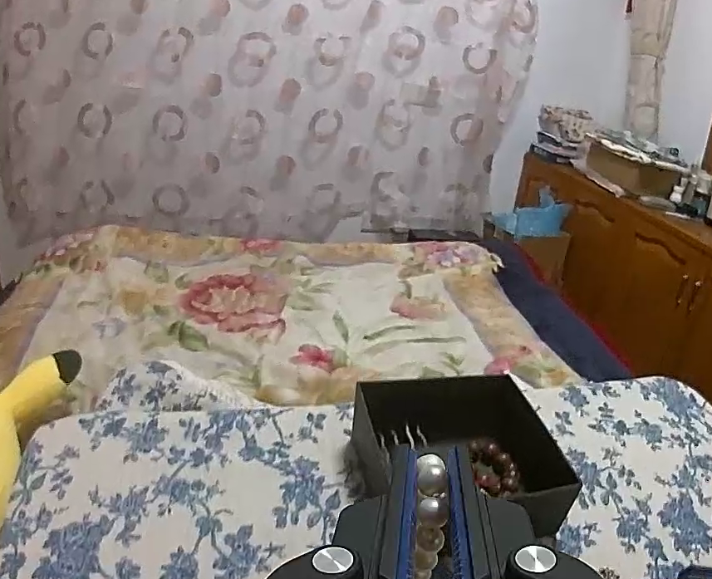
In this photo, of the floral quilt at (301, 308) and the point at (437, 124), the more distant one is the point at (437, 124).
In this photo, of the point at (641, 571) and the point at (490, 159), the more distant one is the point at (490, 159).
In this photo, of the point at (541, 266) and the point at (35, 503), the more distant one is the point at (541, 266).
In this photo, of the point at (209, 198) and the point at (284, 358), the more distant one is the point at (209, 198).
